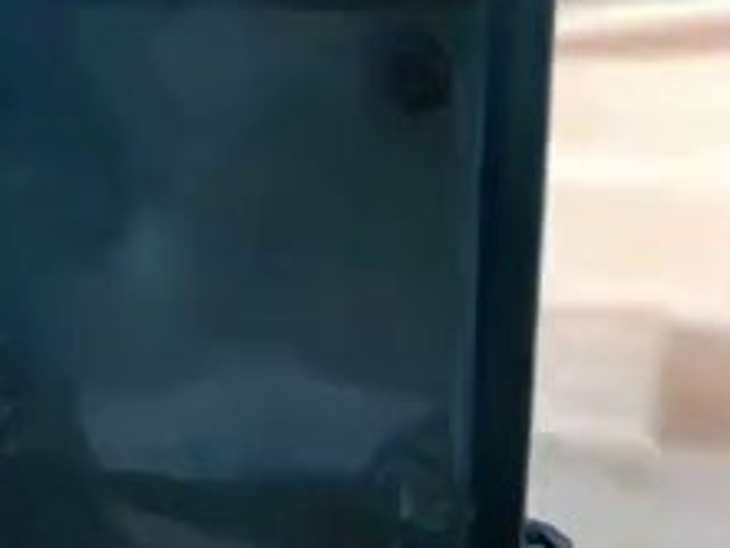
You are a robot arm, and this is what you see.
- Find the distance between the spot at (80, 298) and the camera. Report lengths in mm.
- 173 mm
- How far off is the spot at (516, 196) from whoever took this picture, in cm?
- 7.6 cm
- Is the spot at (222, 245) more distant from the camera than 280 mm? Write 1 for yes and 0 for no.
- 0
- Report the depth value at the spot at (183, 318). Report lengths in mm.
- 168 mm
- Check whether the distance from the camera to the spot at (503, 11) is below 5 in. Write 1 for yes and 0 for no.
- 1
